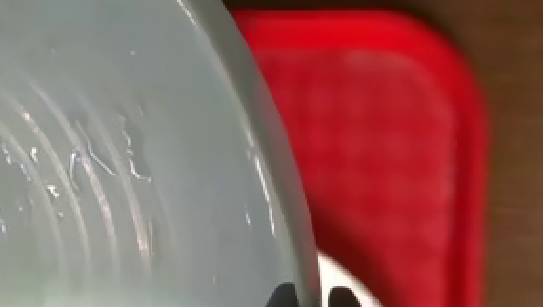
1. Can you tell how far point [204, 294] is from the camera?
10.8 cm
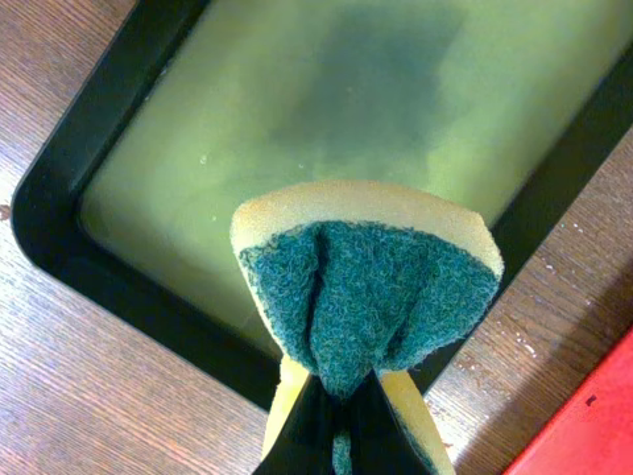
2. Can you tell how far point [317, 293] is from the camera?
8.3 cm
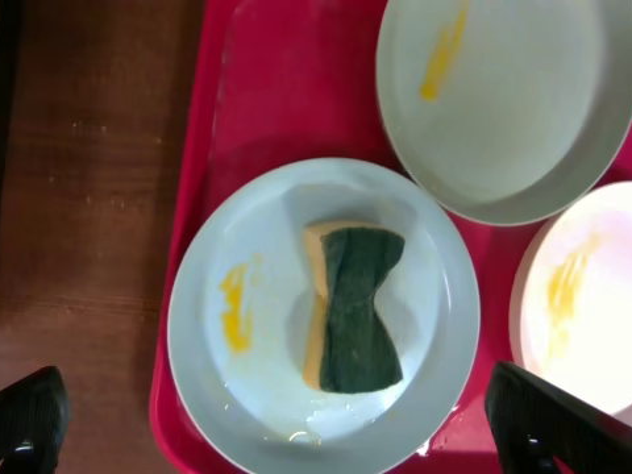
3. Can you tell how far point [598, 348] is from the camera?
33.1 cm
